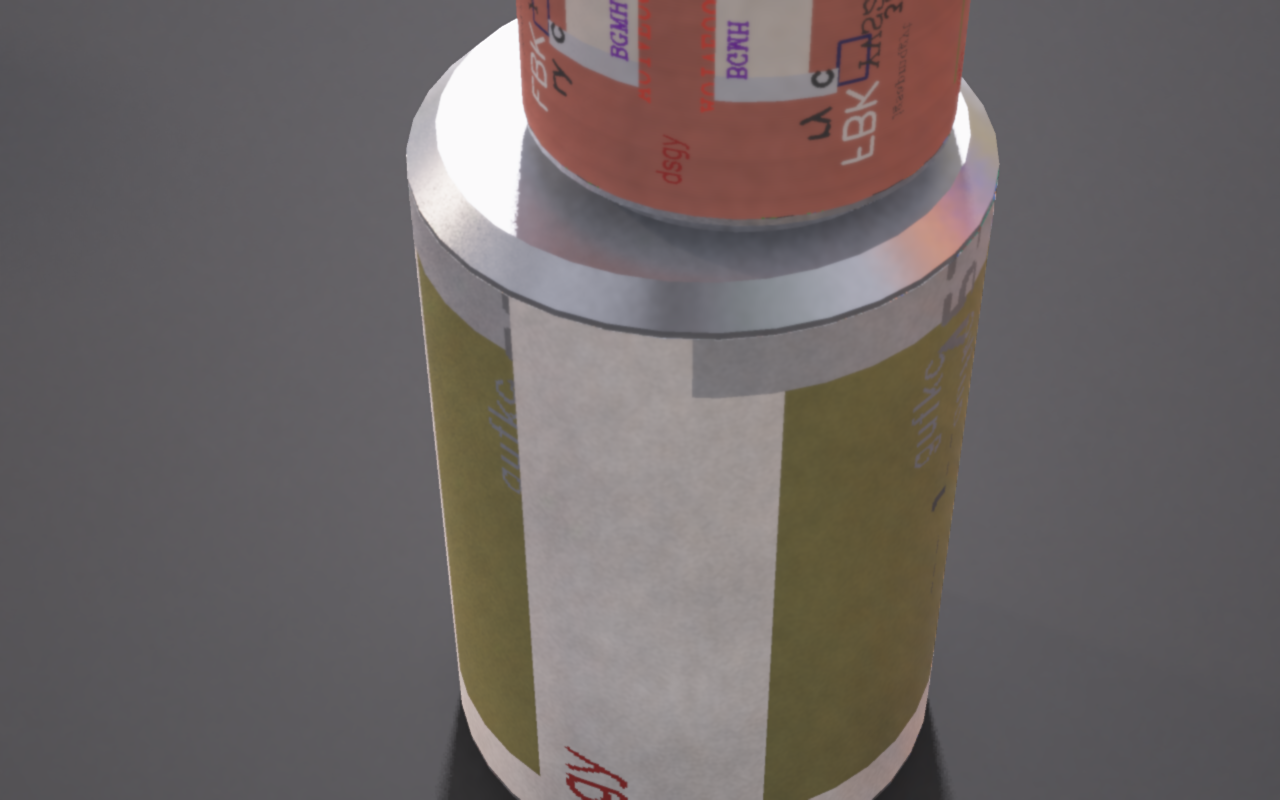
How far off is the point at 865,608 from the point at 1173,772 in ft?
0.244

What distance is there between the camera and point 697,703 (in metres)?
0.274

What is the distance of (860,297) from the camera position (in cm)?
23.3

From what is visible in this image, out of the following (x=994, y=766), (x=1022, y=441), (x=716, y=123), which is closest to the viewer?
(x=716, y=123)

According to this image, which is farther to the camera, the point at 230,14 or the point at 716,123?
the point at 230,14

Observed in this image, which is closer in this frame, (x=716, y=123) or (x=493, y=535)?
(x=716, y=123)

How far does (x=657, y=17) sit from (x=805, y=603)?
0.085m

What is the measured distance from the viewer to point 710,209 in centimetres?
23.0

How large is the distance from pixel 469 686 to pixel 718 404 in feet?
0.288

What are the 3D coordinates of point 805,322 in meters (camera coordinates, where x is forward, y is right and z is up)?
(0.231, 0.019, 0.009)

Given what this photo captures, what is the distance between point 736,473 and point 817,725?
5.4 cm

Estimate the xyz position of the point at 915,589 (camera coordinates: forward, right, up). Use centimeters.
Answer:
(28.0, 3.8, -2.6)

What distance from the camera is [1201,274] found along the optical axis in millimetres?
404

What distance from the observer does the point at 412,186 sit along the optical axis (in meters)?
0.250

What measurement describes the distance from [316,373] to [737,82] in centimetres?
18.4

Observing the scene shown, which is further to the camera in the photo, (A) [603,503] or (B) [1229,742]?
(B) [1229,742]

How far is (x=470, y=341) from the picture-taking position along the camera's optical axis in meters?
0.248

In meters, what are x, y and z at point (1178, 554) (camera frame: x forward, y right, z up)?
(0.349, 0.092, -0.026)

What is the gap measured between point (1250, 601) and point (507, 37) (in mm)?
161

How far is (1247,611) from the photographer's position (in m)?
0.339

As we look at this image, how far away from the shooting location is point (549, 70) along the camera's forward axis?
23.1 cm

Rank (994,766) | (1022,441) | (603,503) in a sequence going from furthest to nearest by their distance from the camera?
(1022,441) > (994,766) > (603,503)

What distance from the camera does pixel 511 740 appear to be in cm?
29.8
